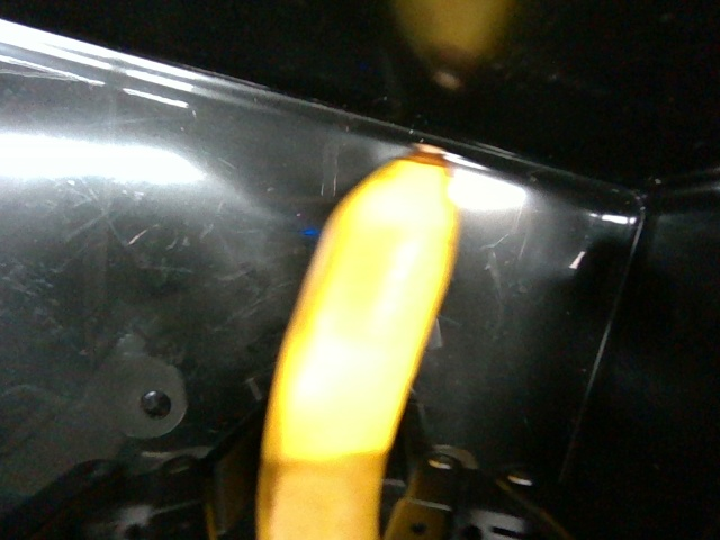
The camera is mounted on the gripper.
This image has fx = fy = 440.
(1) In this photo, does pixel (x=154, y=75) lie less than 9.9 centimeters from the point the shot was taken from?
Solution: nope
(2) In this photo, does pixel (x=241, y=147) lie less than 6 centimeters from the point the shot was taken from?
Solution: nope
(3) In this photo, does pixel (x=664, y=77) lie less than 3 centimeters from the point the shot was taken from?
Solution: nope
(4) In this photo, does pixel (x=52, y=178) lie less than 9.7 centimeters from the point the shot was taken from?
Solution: nope
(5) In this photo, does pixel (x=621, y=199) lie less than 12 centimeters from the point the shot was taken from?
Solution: nope
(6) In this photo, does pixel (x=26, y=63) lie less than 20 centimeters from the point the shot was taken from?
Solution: yep
